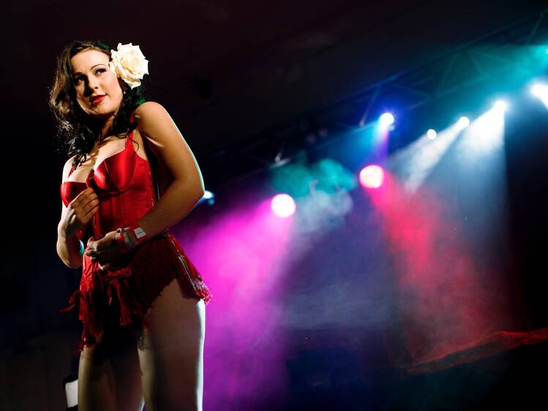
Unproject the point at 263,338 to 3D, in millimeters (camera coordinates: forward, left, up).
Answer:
(6285, 144, -1883)

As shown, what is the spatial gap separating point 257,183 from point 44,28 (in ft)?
13.0

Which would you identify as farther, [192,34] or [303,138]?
[303,138]

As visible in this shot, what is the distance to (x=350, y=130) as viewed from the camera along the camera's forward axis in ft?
18.7

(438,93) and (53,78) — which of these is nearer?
(53,78)

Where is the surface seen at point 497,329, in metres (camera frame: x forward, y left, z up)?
(5.67, -2.84, -1.58)

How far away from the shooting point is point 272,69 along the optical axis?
17.3 ft

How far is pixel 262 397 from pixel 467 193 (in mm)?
3904

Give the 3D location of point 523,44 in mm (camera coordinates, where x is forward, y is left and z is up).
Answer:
(4818, -2699, 1745)

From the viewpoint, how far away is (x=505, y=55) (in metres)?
5.05

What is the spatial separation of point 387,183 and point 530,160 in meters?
1.88

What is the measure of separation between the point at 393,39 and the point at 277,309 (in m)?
3.96

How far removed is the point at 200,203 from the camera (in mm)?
7267

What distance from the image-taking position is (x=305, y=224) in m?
7.00

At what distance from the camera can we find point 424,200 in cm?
648

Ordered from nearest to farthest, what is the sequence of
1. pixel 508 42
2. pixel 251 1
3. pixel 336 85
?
pixel 251 1
pixel 508 42
pixel 336 85

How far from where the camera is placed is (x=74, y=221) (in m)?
1.13

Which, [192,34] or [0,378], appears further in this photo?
[0,378]

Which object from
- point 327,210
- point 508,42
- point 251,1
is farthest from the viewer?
point 327,210

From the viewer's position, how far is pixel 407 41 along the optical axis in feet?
16.9

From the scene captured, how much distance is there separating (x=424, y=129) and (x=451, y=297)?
236 cm

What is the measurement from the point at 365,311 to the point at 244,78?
355 cm

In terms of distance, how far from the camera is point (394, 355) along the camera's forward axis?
228 inches
